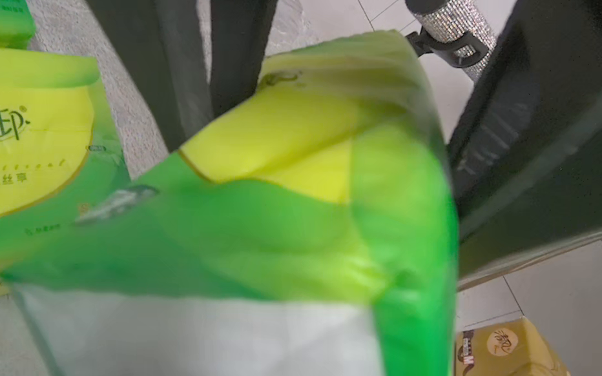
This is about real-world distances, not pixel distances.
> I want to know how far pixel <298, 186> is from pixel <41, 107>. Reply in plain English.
Pixel <298, 186> and pixel <41, 107> sit about 191 millimetres from each other.
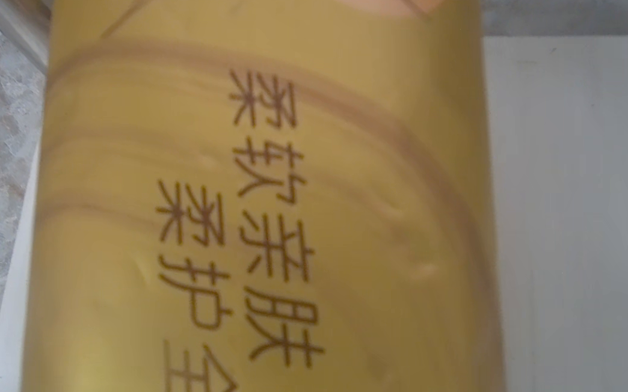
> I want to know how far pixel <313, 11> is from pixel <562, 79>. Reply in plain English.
Pixel <313, 11> and pixel <562, 79> sit about 126 millimetres from each other.
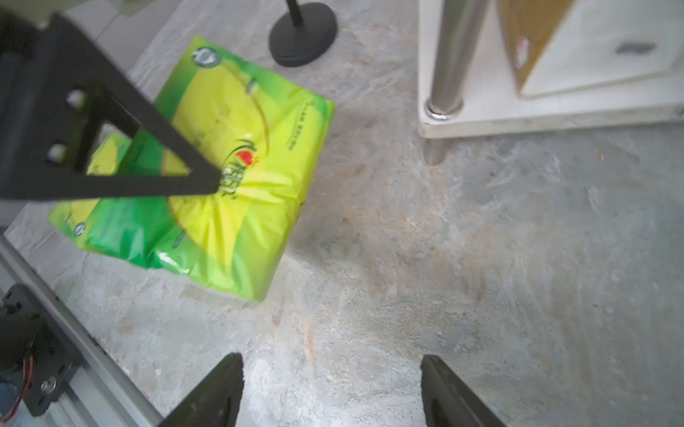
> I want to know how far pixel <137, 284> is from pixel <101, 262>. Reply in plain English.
Pixel <137, 284> and pixel <101, 262> sit about 92 millimetres from each other.
